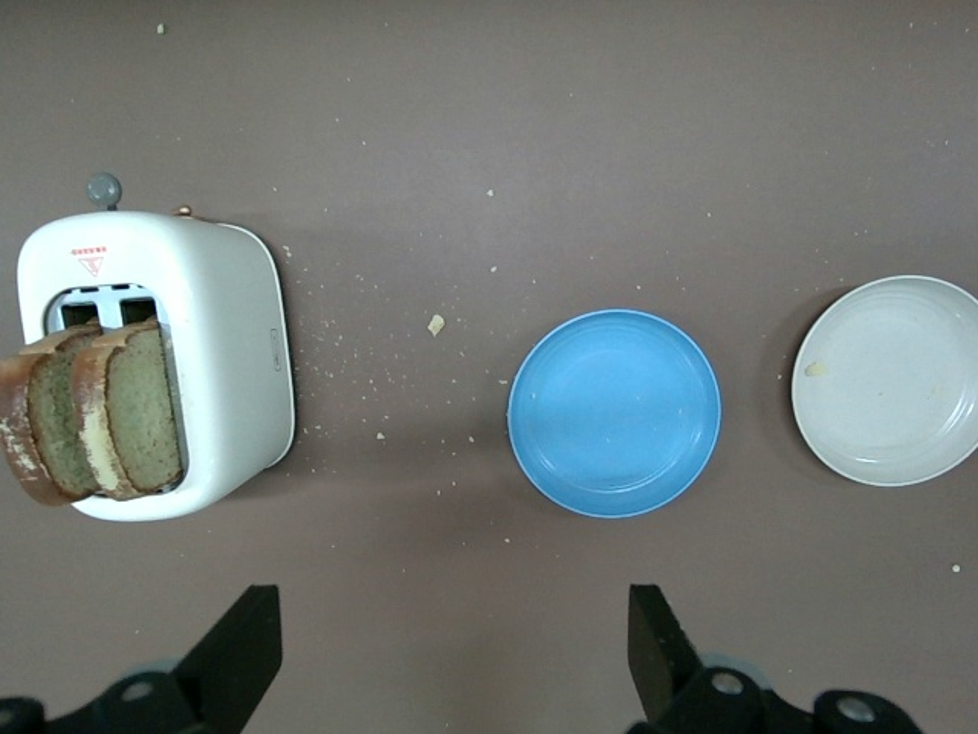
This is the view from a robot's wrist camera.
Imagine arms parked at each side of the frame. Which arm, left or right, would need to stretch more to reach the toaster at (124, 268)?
right
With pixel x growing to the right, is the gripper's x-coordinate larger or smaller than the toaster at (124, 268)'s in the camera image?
larger
